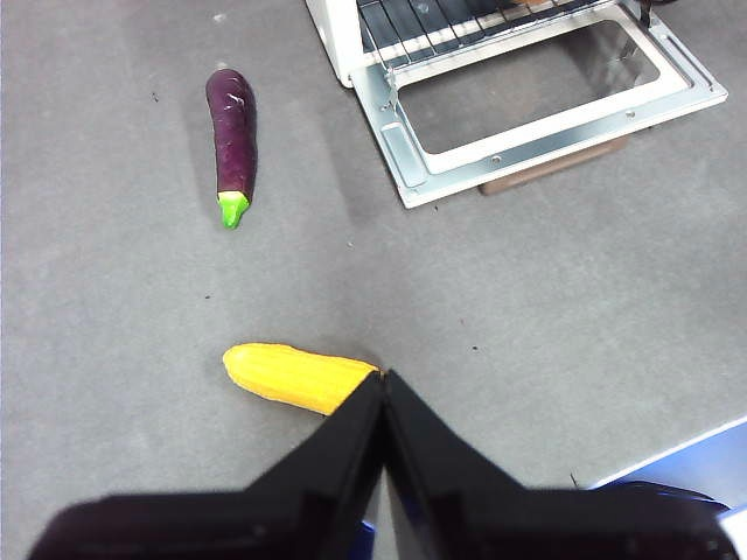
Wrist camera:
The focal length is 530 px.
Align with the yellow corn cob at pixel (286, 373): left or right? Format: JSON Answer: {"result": "left"}
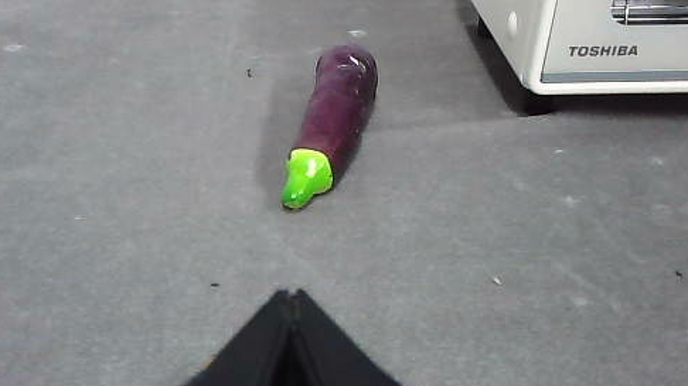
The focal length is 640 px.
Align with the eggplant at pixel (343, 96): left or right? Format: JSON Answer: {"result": "right"}
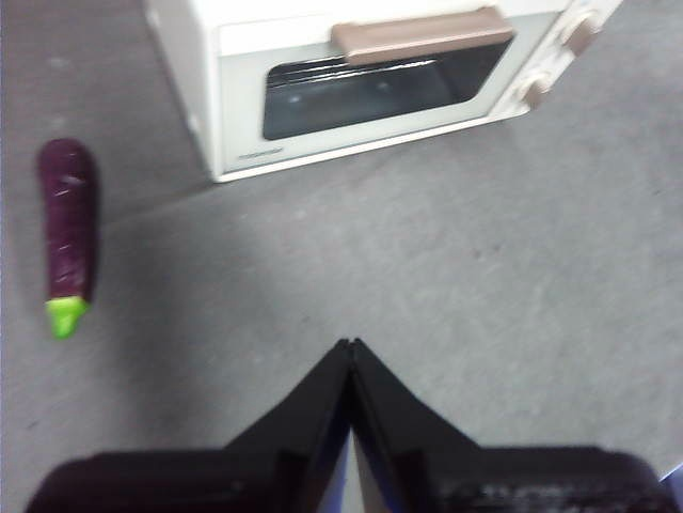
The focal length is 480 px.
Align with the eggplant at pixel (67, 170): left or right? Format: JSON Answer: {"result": "left"}
